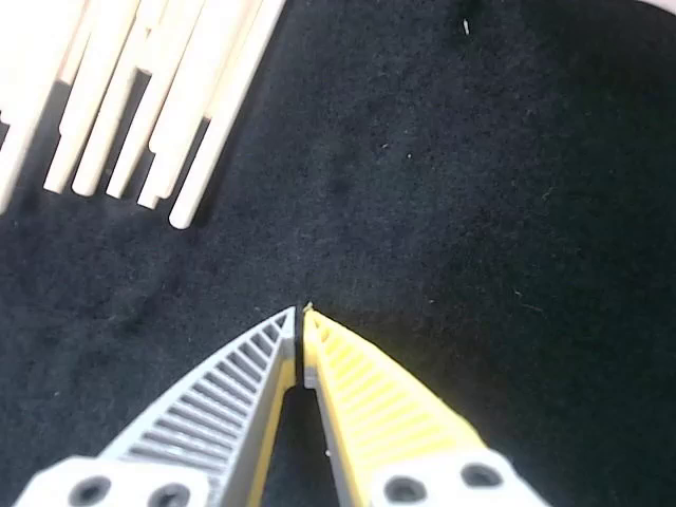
the spot at (524, 374) range from camera: 0.141 metres
measured depth of the spot at (350, 112): 0.151 metres
the spot at (594, 304) camera range: 0.141 metres
